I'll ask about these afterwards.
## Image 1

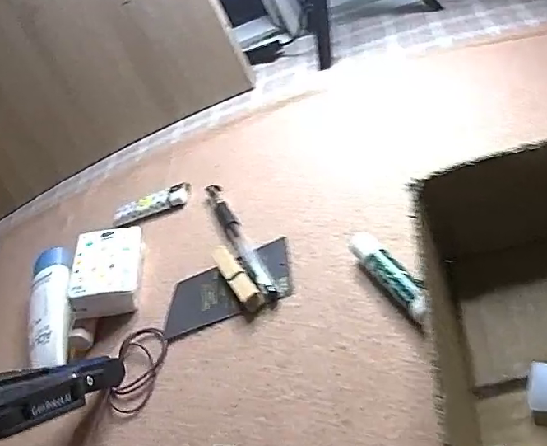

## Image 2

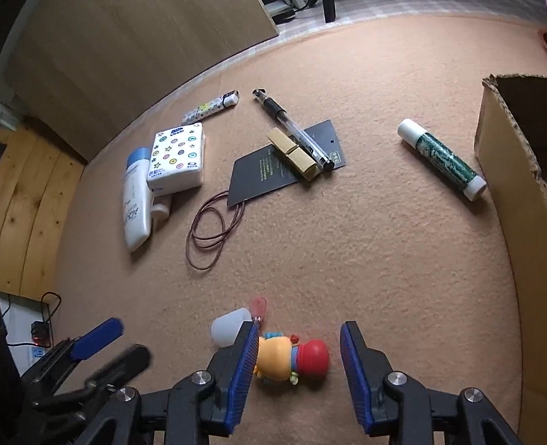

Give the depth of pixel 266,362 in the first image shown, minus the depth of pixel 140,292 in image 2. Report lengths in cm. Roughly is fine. 5 cm
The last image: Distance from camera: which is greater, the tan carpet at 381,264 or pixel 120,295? Pixel 120,295
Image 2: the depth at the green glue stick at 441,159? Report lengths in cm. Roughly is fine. 13 cm
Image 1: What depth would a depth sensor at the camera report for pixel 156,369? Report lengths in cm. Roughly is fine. 33 cm
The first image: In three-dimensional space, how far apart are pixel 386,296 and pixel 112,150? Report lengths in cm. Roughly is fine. 44 cm
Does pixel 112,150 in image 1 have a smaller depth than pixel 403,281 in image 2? No
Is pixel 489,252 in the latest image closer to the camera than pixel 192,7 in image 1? Yes
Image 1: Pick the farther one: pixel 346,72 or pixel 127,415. Pixel 346,72
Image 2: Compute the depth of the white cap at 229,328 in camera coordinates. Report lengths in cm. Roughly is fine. 16 cm
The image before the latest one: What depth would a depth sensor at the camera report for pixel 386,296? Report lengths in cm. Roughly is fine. 28 cm
